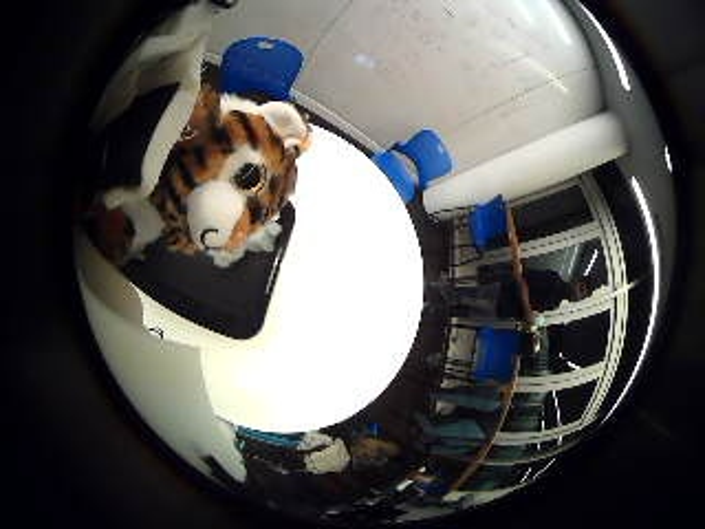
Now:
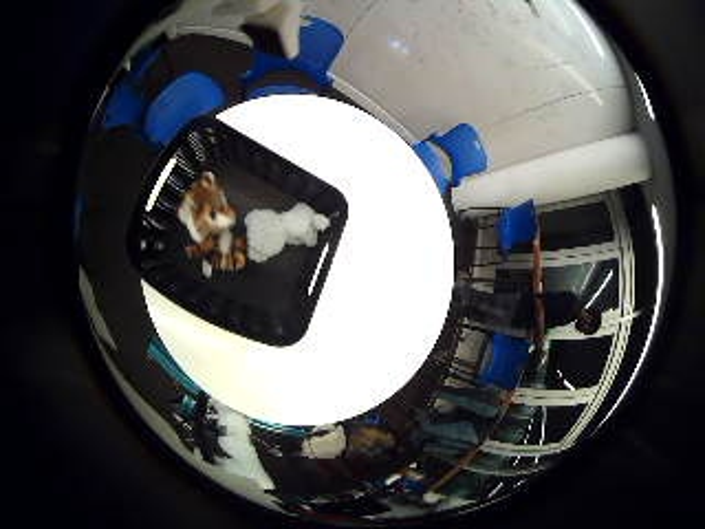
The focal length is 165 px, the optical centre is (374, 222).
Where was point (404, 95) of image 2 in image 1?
[368, 108]
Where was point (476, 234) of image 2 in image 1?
[453, 235]
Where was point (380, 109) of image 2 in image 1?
[349, 125]
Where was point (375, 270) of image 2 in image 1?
[337, 273]
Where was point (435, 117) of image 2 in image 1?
[400, 127]
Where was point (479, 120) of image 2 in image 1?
[443, 123]
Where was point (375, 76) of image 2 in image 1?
[340, 91]
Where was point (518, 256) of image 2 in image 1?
[497, 251]
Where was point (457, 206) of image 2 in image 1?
[428, 209]
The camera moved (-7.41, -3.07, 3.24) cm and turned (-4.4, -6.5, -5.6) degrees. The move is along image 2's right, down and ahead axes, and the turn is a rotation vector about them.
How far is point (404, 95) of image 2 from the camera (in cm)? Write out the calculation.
Match in image 1: (368, 108)
Lens distortion: too large to triangulate
Estimated depth ≈ 142.3 cm
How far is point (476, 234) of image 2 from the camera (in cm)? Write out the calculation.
Match in image 1: (453, 235)
Lens distortion: too large to triangulate
Estimated depth ≈ 276.2 cm
